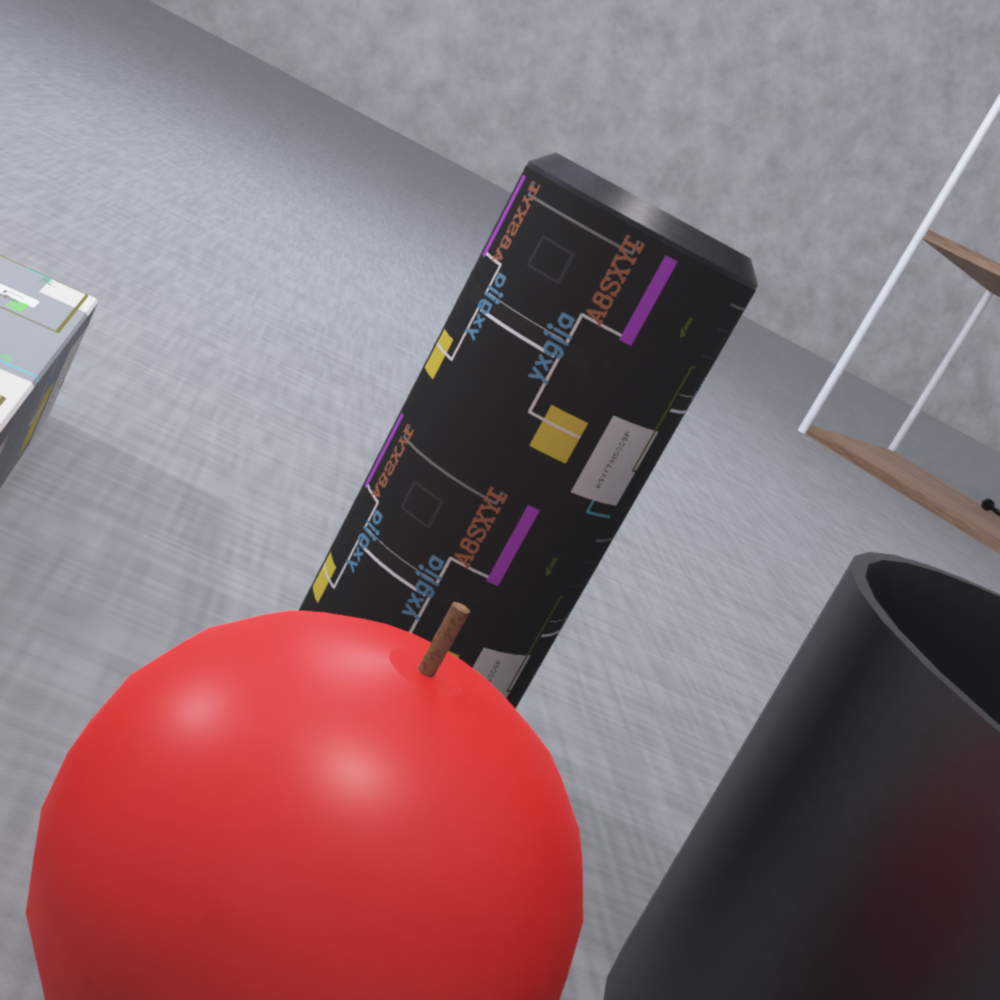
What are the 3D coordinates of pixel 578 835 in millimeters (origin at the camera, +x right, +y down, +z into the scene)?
(11, 46, 176)

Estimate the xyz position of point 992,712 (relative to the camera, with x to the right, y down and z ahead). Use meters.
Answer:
(0.115, 0.050, 0.303)

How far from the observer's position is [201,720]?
0.503ft

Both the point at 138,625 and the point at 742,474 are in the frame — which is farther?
the point at 742,474

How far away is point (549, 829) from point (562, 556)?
0.335 feet

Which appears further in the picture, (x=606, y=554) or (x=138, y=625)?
(x=606, y=554)

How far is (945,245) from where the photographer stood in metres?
1.317

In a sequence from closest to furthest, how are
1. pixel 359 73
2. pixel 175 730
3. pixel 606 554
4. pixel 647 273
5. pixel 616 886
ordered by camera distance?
pixel 175 730 → pixel 647 273 → pixel 616 886 → pixel 606 554 → pixel 359 73

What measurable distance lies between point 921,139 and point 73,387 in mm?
3119

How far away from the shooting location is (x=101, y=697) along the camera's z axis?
25.7 cm

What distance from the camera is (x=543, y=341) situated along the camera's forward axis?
0.245 m

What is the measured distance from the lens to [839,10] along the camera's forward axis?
3.059 m

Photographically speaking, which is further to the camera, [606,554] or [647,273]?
[606,554]

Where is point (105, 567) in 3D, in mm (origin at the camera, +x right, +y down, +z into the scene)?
(-94, 16, 309)

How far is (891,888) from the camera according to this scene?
183 millimetres

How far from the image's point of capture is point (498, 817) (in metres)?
0.156

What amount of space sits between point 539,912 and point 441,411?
121mm

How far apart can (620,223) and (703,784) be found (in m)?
0.189

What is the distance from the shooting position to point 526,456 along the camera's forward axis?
0.250m

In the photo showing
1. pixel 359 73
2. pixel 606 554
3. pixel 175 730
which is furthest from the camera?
pixel 359 73

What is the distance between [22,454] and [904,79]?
10.356ft

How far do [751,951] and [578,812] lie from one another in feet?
0.374

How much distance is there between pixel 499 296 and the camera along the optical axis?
0.250 metres
